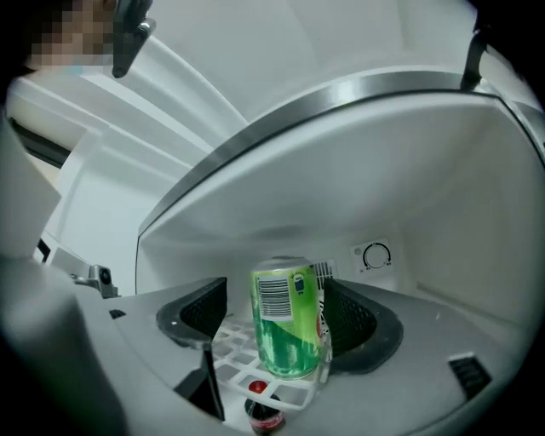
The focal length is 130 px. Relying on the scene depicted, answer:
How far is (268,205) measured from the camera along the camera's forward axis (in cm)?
7.3

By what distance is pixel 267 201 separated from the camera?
69 millimetres

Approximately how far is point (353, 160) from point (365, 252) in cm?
19.6

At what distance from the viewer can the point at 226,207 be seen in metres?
0.07

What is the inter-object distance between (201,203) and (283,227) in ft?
0.24

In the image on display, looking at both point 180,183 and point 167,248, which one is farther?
point 167,248

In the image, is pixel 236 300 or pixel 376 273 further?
pixel 236 300

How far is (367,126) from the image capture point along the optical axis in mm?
30

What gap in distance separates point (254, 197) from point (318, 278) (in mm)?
203

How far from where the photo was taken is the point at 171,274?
169 millimetres

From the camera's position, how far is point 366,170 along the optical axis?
48 millimetres

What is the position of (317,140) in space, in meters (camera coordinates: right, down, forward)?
(0.014, -0.025, 0.036)

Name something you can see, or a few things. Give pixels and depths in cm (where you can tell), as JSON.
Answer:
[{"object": "dark bottle", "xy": [260, 410]}, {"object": "round dial", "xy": [376, 255], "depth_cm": 16.8}, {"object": "white wire shelf", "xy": [234, 348]}, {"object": "can", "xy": [288, 320]}]

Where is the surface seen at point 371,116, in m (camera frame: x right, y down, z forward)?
(0.030, -0.031, 0.027)

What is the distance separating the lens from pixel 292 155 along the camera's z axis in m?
0.04

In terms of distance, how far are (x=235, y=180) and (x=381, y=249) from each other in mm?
230

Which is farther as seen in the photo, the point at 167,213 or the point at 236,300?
the point at 236,300

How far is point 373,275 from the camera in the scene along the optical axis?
6.45 inches
